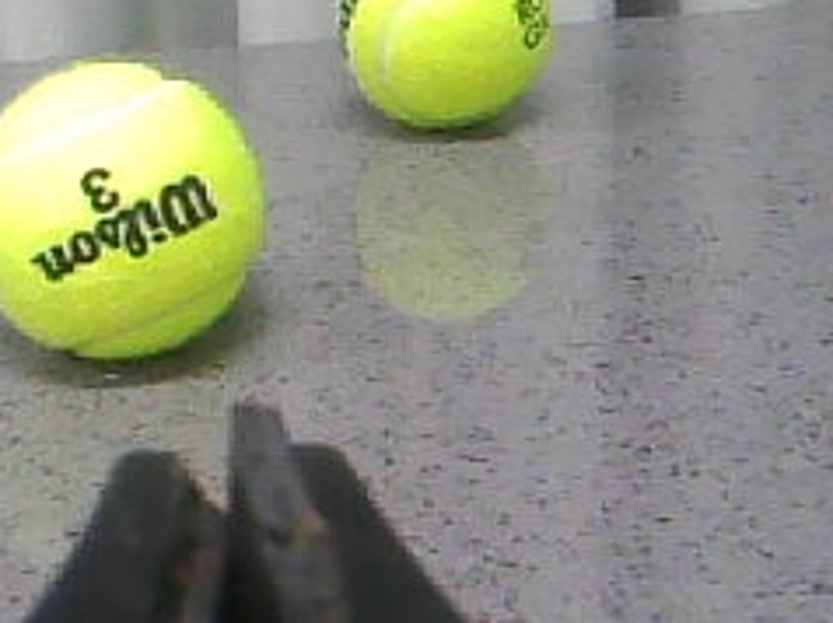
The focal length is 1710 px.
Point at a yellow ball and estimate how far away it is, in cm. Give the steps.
Location: (113, 211)
Endpoints: (72, 352), (157, 74)
Apparent size = sqrt((157 - 72)^2 + (352 - 74)^2) = 291 px
Real size: about 6.5 cm
Depth = focal length * real size / apparent size = 1710 * 6.5 / 291 = 38.2 cm
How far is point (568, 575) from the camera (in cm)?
30.3
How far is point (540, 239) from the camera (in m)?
0.455
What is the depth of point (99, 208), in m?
0.367
